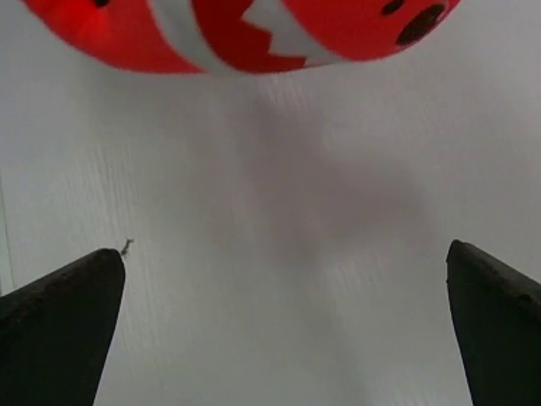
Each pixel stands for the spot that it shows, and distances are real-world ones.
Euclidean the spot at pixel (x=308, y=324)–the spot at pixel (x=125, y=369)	4.2 inches
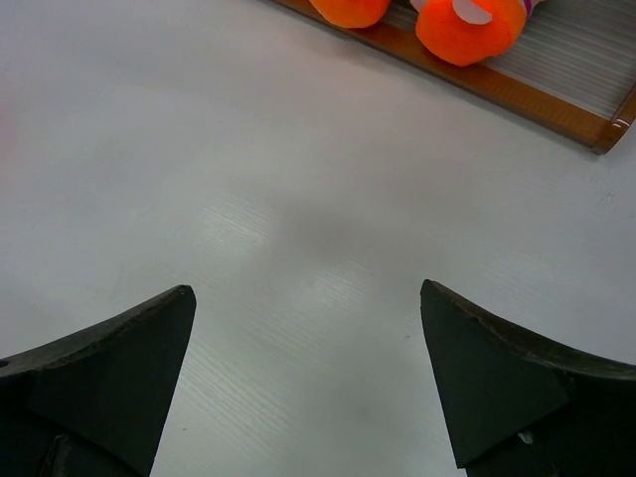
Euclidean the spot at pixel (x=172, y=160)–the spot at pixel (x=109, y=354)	13.9 inches
